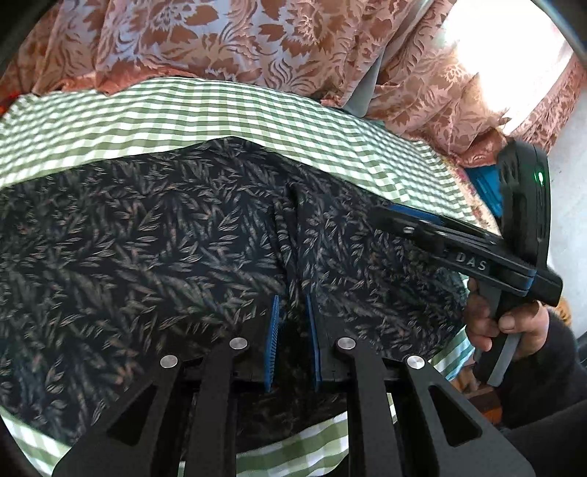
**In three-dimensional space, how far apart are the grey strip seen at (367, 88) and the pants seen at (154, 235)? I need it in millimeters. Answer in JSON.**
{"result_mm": 500}

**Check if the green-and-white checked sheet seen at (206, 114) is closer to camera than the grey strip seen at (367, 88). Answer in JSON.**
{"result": true}

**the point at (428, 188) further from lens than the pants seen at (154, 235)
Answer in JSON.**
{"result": true}

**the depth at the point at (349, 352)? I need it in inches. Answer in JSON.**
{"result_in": 2.8}

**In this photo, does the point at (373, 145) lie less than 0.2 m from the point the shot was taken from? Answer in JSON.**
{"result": false}

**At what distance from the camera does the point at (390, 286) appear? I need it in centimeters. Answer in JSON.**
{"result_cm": 18.6}

